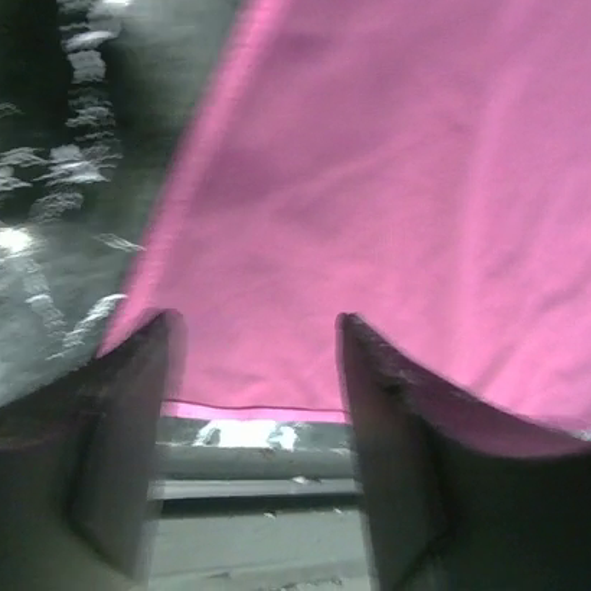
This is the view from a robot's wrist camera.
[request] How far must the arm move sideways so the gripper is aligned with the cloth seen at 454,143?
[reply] right 7.1 centimetres
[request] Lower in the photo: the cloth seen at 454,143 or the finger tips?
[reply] the finger tips
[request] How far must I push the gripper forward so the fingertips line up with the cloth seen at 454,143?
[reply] 8.3 centimetres
